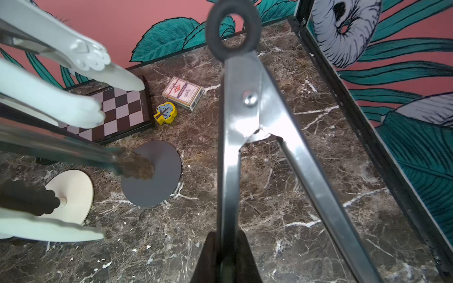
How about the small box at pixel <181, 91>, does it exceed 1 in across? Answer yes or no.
yes

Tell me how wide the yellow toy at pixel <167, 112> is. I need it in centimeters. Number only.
5.6

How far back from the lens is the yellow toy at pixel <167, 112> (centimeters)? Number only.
39.2

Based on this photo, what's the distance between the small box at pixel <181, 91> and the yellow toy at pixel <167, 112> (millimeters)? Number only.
61

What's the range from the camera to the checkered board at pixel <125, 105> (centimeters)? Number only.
39.6

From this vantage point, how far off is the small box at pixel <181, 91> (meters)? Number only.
0.402

